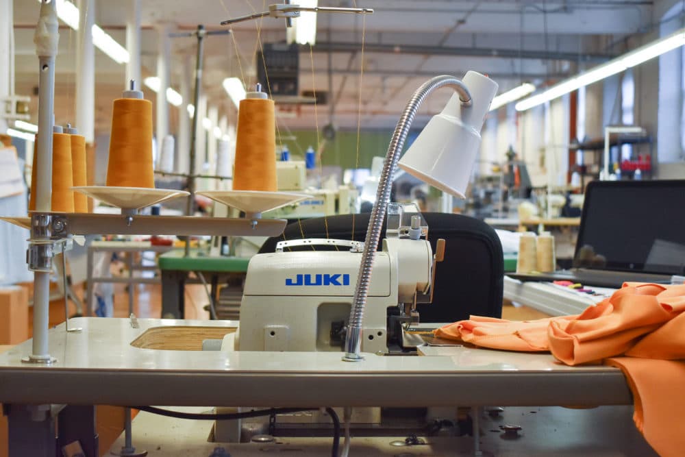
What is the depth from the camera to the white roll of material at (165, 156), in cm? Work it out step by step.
Edge pixels: (169, 134), (165, 172)
Physical span parallel to the image plane ≈ 26.2 cm
Span in pixels = √((169 − 165)² + (172 − 134)²) = 38 px
Focal length ≈ 700 px
Depth = focal length × physical span ÷ span in pixels = 700 × 26.2 ÷ 38 = 482.6 cm
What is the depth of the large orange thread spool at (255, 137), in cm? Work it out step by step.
Edge pixels: (257, 83), (257, 191)
Physical span parallel to the image plane ≈ 20.3 cm
Span in pixels = 191 − 83 = 108 px
Depth = focal length × physical span ÷ span in pixels = 700 × 20.3 ÷ 108 = 131.6 cm
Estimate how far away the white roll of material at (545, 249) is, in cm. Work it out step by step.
Edge pixels: (546, 232), (545, 272)
Physical span parallel to the image plane ≈ 16.7 cm
Span in pixels = √((546 − 545)² + (272 − 232)²) = 40 px
Depth = focal length × physical span ÷ span in pixels = 700 × 16.7 ÷ 40 = 292.2 cm
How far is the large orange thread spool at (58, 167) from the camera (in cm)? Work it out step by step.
Edge pixels: (56, 132), (52, 211)
Physical span parallel to the image plane ≈ 16.4 cm
Span in pixels = √((56 − 52)² + (211 − 132)²) = 79 px
Depth = focal length × physical span ÷ span in pixels = 700 × 16.4 ÷ 79 = 145.3 cm
